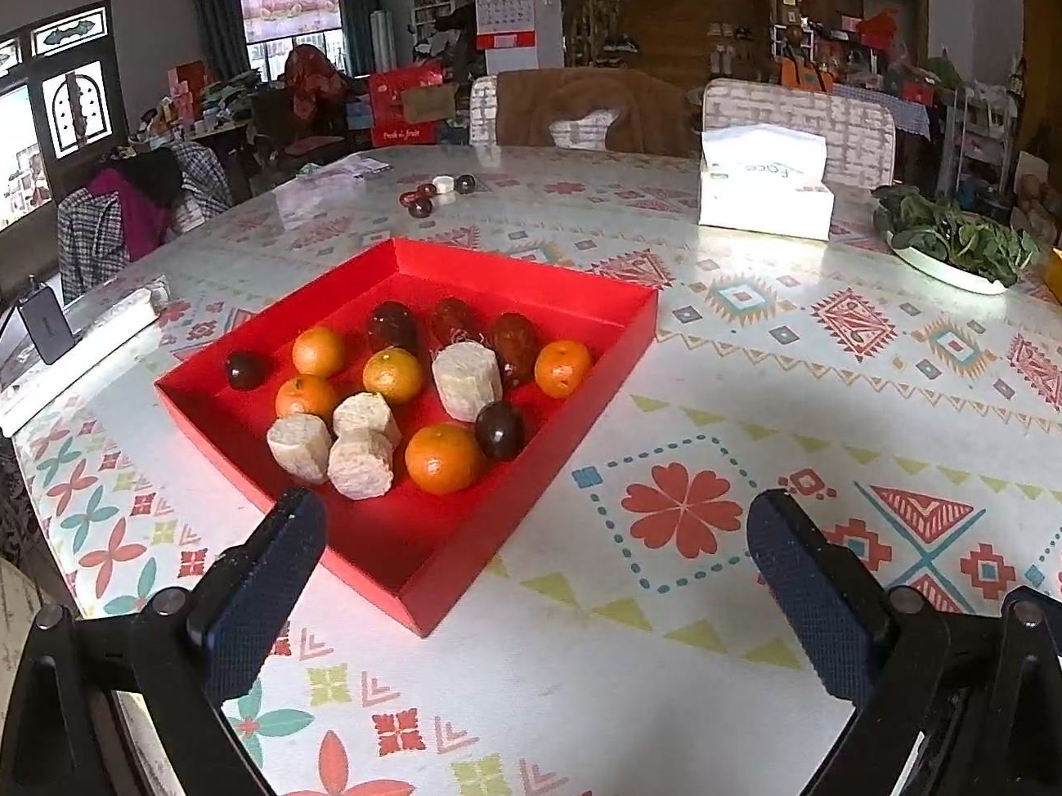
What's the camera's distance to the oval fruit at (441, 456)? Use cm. About 21 centimetres from the camera.
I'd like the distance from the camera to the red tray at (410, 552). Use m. 0.19 metres or so.
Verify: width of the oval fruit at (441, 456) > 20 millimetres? yes
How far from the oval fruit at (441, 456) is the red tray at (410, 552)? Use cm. Estimated: 4 centimetres.
